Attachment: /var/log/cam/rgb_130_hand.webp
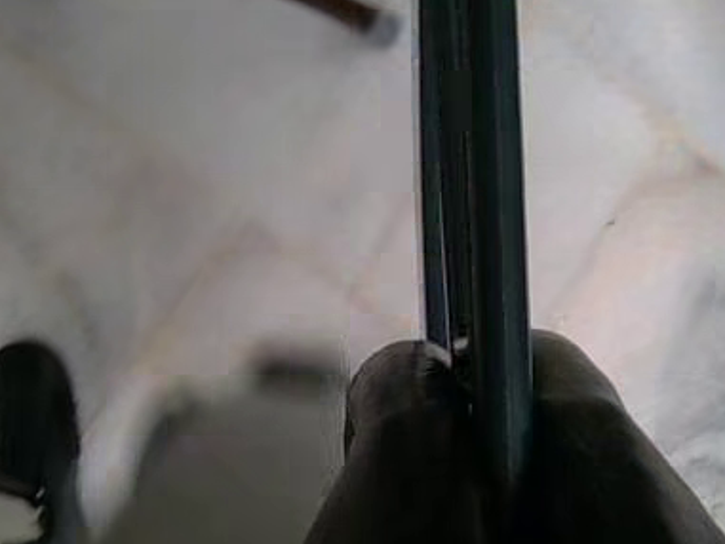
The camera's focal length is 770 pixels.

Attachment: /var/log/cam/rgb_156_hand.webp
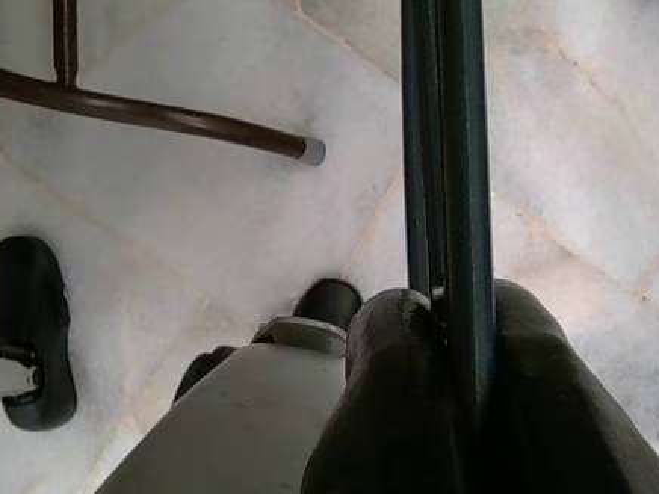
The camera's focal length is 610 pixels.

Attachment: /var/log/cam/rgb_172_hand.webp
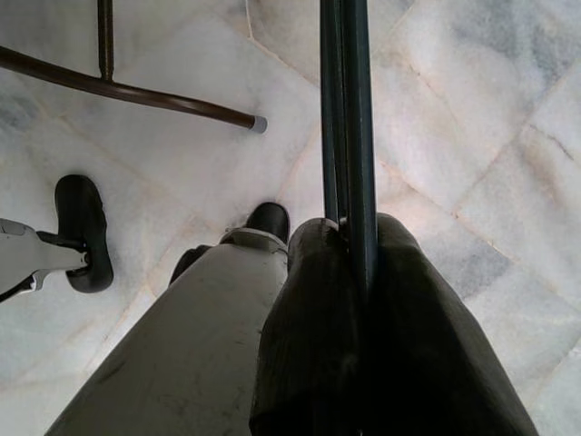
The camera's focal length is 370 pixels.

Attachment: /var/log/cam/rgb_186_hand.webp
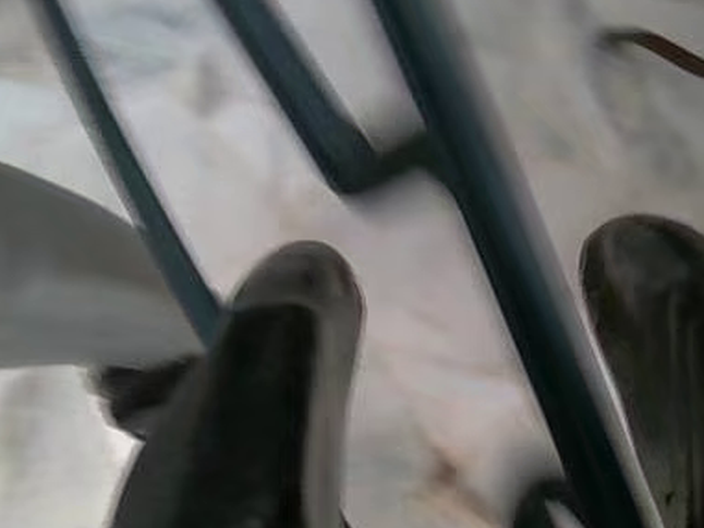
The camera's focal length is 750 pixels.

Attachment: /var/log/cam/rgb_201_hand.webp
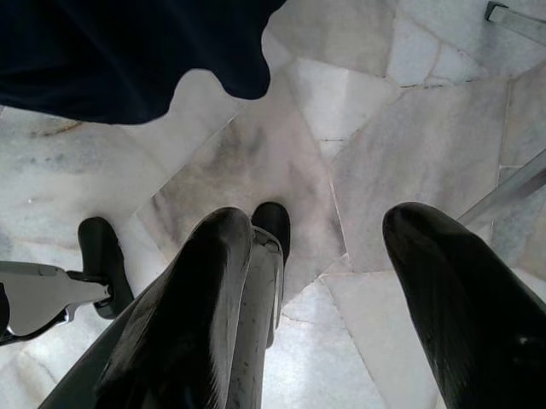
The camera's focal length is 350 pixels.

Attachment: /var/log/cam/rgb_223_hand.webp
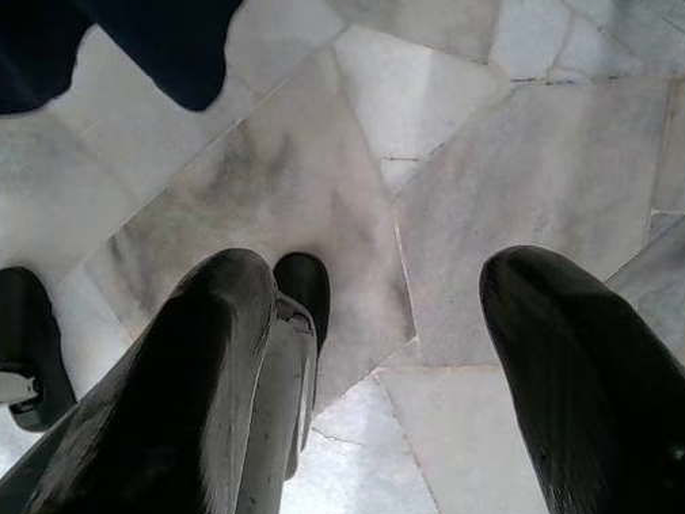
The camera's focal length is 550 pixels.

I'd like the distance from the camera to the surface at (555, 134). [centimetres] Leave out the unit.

63.2

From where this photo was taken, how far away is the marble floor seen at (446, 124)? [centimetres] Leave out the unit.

62.9

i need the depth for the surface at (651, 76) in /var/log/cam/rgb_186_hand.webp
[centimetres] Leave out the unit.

95.6

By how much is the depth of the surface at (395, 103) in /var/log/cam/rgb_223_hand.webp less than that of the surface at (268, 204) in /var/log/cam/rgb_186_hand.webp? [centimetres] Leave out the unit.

33.8

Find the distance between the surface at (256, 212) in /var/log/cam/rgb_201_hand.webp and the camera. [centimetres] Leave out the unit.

62.0

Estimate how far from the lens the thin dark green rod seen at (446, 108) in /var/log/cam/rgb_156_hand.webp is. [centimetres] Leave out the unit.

7.1

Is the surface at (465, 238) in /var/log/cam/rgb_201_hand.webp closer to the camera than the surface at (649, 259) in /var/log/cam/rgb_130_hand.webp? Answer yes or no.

yes

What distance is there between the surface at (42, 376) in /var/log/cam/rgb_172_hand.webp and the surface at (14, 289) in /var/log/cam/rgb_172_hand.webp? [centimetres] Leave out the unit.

26.5

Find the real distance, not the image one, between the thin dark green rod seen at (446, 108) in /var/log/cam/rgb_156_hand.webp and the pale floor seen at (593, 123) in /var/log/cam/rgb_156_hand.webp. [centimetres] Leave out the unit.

58.6

